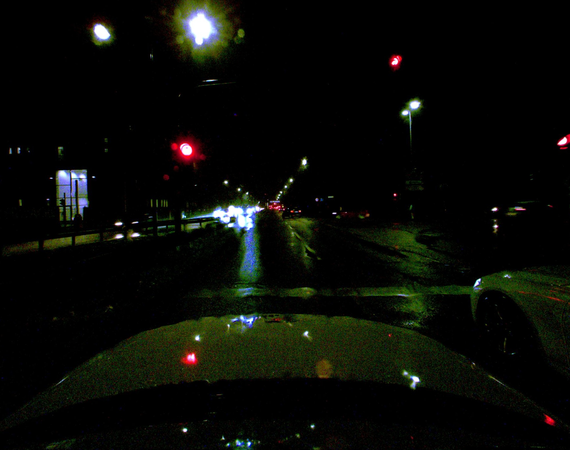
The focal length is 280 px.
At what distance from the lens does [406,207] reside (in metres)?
47.8

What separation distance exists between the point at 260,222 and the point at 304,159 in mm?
22066

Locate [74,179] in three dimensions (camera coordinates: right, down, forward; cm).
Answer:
(-2115, -443, 2708)

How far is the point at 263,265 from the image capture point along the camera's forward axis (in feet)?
25.0

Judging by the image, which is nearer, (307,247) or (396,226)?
(307,247)

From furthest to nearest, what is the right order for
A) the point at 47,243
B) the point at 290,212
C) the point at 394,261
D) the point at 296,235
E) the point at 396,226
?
the point at 290,212 → the point at 396,226 → the point at 296,235 → the point at 47,243 → the point at 394,261

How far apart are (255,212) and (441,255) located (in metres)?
34.7

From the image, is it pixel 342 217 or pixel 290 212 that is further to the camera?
pixel 290 212

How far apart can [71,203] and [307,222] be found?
2347 cm

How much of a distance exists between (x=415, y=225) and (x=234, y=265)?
16224 millimetres

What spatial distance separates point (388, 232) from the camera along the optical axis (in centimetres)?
1618

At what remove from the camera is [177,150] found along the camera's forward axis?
8.61 metres

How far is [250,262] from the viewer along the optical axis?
26.8ft

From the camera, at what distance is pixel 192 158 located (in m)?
8.62

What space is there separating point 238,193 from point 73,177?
2040 cm

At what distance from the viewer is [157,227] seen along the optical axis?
13198mm

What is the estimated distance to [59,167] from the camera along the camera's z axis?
1596 inches

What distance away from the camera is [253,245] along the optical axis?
1176 cm

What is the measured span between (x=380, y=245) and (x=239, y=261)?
18.8 ft

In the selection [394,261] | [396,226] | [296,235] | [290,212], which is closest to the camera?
[394,261]

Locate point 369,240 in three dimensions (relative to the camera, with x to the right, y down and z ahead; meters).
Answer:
(3.75, 0.67, 12.84)

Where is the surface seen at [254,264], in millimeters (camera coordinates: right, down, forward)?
(-854, 1093, 7917)

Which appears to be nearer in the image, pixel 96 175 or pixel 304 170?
pixel 96 175
